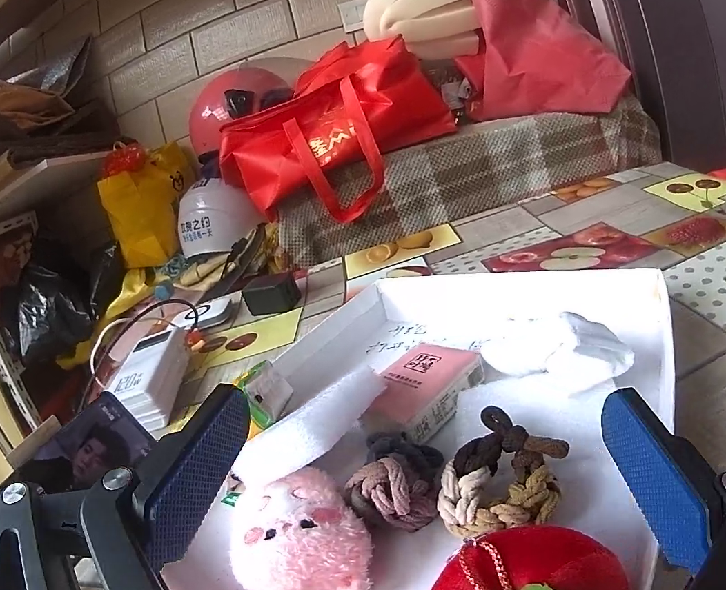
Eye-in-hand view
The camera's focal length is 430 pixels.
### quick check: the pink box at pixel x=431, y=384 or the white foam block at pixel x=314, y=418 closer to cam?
white foam block

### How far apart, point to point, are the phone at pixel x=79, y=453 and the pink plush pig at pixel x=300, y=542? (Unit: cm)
19.6

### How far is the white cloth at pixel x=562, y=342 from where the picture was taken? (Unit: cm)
19.5

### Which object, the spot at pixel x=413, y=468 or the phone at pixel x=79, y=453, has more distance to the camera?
phone at pixel x=79, y=453

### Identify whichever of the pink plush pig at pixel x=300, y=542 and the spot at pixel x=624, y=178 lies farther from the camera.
spot at pixel x=624, y=178

